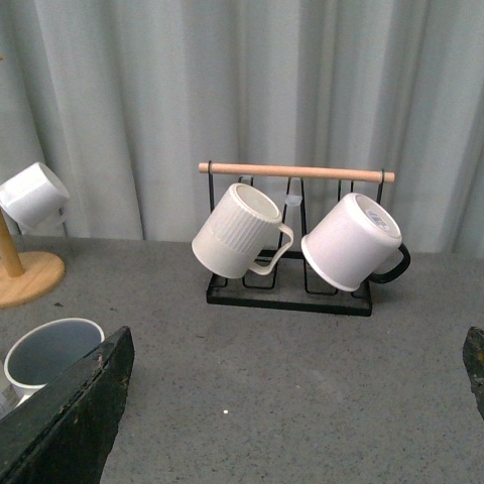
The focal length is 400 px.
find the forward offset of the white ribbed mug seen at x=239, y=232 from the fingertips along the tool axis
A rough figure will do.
About 0.34 m along the axis.

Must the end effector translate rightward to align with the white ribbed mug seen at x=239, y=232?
Nope

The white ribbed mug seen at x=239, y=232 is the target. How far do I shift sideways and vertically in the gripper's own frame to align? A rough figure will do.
Move 0.03 m to the left and 0.15 m down.

